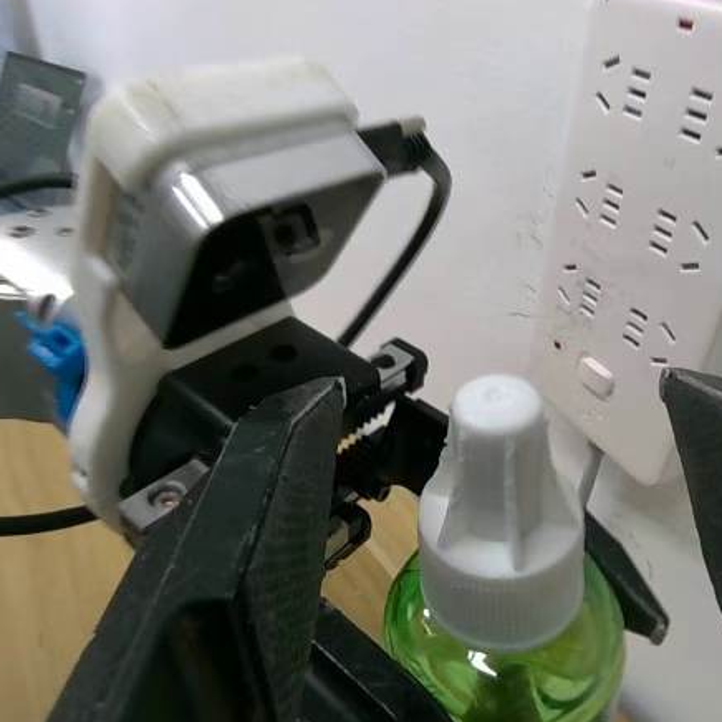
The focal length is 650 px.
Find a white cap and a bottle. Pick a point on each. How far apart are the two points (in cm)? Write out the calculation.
White cap: at (500, 520), depth ≈ 10.9 cm
Bottle: at (504, 618), depth ≈ 11.2 cm
Difference in the image plane ≈ 1.8 cm
Depth difference = 11.2 − 10.9 = 0.3 cm
Total distance = √(difference in the image plane² + depth difference²) = √(1.8² + 0.3²) = 1.8 cm
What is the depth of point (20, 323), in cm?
18.3
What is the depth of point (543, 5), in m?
0.286
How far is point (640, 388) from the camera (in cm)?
25.9
